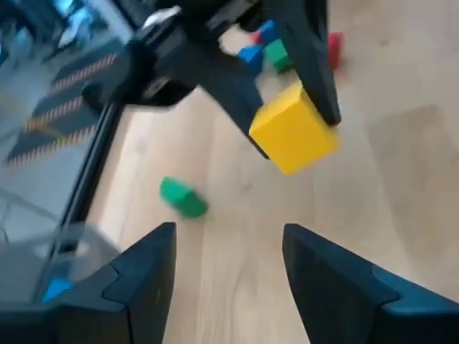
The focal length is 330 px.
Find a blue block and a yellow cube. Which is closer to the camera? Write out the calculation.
Blue block: pixel (255, 49), depth ≈ 36.1 cm
Yellow cube: pixel (291, 133), depth ≈ 14.5 cm
Depths: 14.5 < 36.1
Closer: yellow cube
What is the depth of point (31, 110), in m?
3.484
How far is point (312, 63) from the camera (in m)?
0.143
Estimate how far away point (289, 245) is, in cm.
10.2
